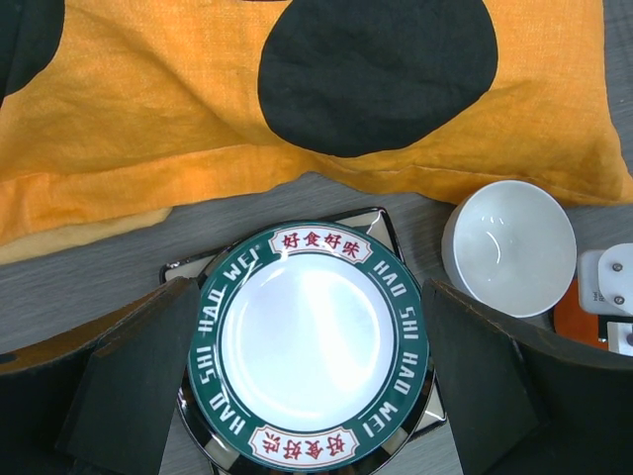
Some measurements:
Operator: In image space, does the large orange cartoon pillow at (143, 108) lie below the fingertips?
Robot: No
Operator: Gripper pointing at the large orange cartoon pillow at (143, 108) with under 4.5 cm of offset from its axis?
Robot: No
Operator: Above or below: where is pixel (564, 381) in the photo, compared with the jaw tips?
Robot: Below
